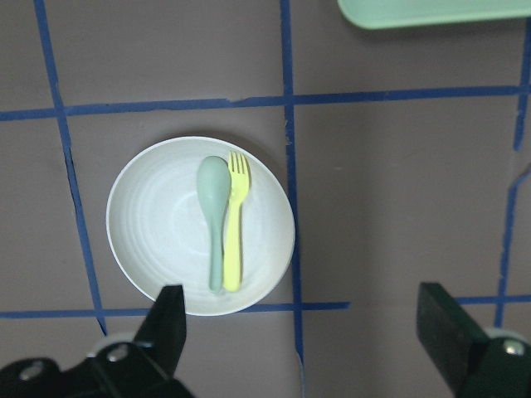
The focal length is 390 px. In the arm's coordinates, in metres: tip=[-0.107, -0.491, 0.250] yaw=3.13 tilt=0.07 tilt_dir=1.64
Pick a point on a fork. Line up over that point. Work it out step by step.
Fork: at (238, 167)
Where the gripper would land: (287, 165)
Gap right in the image ≈ -0.051 m
Gap up in the image ≈ 0.000 m
Image right, in the arm's axes = (cos(yaw), sin(yaw)) = (cos(3.13), sin(3.13)) = (-1.000, 0.012)
Image up, in the arm's axes = (-sin(yaw), cos(yaw)) = (-0.012, -1.000)
Move = gap right · image right + gap up · image up = -0.051 · (-1.000, 0.012) + 0.000 · (-0.012, -1.000) = (0.051, -0.001) m
New position = tip + move = (-0.107, -0.491) + (0.051, -0.001) = (-0.056, -0.492) m
Length of the move = √(0.051² + (-0.001)²) = 0.051 m
Lined up before moving (within 0.02 m)? 0.051 ≥ 0.02, so no
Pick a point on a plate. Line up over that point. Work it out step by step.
Plate: at (158, 232)
Where the gripper would land: (287, 165)
Gap right in the image ≈ -0.146 m
Gap up in the image ≈ -0.074 m
Image right, in the arm's axes = (cos(yaw), sin(yaw)) = (cos(3.13), sin(3.13)) = (-1.000, 0.012)
Image up, in the arm's axes = (-sin(yaw), cos(yaw)) = (-0.012, -1.000)
Move = gap right · image right + gap up · image up = -0.146 · (-1.000, 0.012) + (-0.074) · (-0.012, -1.000) = (0.147, 0.072) m
New position = tip + move = (-0.107, -0.491) + (0.147, 0.072) = (0.040, -0.419) m
Length of the move = √(0.147² + 0.072²) = 0.164 m
Lined up before moving (within 0.02 m)? 0.164 ≥ 0.02, so no
